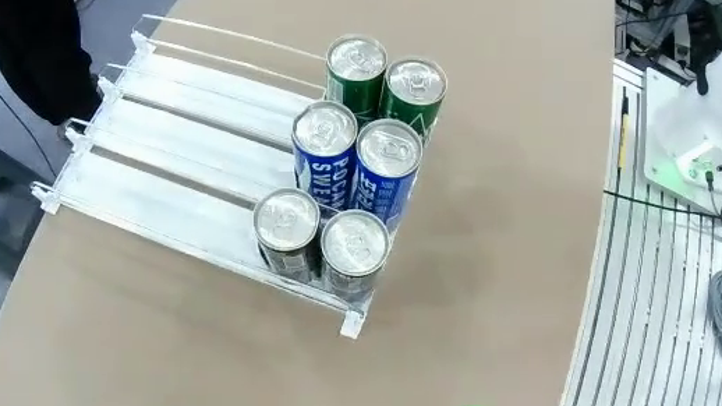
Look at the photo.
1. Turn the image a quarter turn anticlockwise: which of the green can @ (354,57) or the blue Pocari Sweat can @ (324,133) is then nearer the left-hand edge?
the green can
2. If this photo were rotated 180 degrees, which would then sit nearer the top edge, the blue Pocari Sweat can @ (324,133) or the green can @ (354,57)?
the blue Pocari Sweat can
